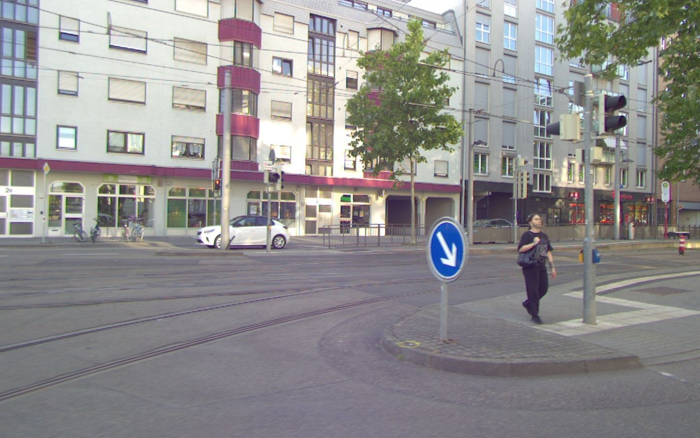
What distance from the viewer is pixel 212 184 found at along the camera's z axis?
946 inches

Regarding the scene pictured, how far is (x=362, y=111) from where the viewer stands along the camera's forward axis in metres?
20.5

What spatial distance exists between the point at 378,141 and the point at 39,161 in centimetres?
1475

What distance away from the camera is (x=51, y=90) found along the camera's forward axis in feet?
77.0

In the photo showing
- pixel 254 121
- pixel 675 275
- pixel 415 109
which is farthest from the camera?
pixel 254 121

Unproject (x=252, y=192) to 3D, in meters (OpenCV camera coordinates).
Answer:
(-6.21, -1.63, 29.37)

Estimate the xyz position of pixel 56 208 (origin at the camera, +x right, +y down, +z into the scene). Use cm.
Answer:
(-1786, -65, 2753)

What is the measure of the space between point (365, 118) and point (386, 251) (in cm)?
816

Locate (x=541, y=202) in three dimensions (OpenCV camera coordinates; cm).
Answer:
(1758, -146, 4390)

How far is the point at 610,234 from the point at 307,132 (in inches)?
805

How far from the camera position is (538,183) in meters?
46.9

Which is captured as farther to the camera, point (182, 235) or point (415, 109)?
point (182, 235)

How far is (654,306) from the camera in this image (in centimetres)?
771

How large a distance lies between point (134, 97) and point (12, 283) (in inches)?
784

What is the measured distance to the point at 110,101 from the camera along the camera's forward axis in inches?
981

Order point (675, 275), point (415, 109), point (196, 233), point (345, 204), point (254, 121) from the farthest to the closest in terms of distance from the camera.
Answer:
1. point (345, 204)
2. point (254, 121)
3. point (196, 233)
4. point (415, 109)
5. point (675, 275)

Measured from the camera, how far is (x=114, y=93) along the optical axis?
25049 mm

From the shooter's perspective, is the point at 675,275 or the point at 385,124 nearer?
the point at 675,275

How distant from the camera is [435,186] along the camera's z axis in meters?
36.0

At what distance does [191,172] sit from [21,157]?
8.31 m

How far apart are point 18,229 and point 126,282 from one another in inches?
741

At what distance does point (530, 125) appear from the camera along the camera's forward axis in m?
42.8

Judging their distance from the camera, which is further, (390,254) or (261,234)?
(261,234)
